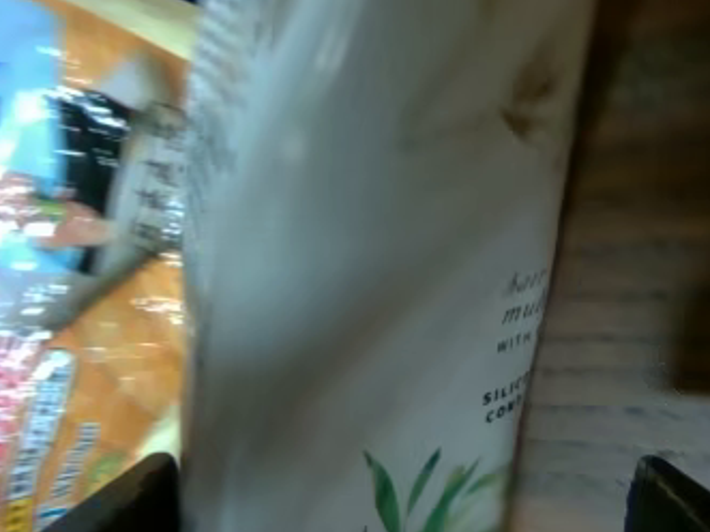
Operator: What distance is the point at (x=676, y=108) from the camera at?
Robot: 93 millimeters
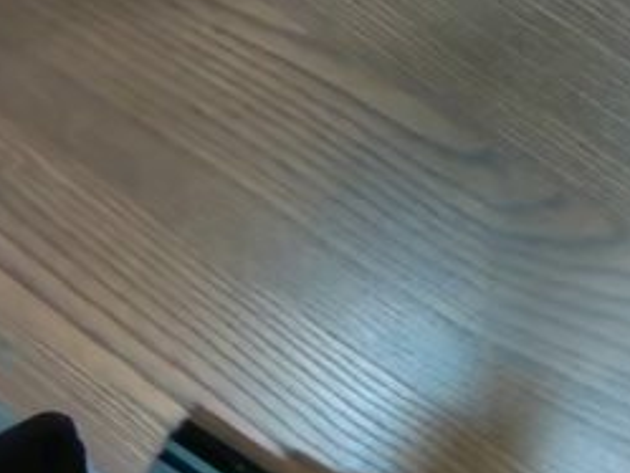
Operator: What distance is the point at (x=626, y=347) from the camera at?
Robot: 355 millimeters
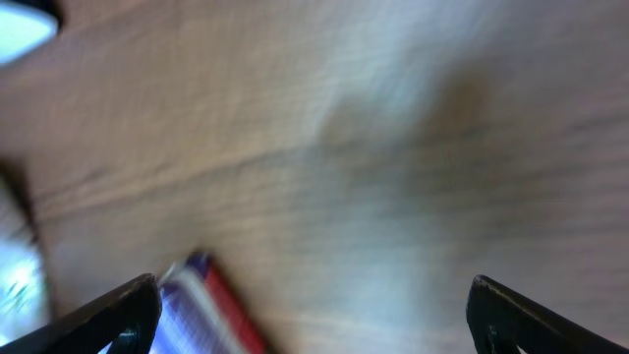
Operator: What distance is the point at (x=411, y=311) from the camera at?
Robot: 193 millimeters
